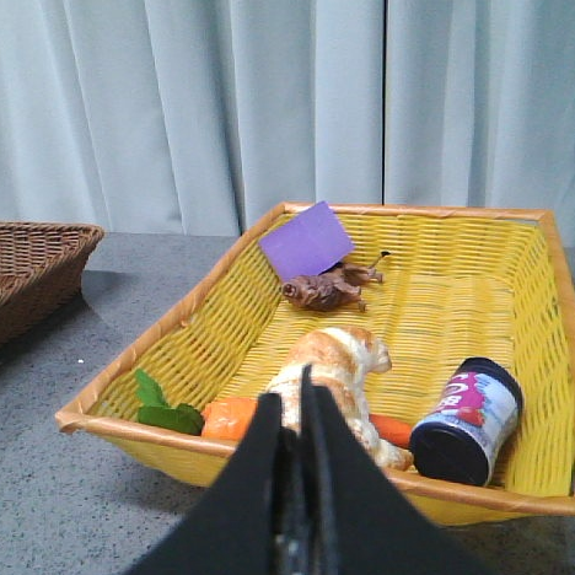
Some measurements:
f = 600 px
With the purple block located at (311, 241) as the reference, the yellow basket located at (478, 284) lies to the right in the picture.
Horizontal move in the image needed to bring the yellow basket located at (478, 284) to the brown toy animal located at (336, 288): left.
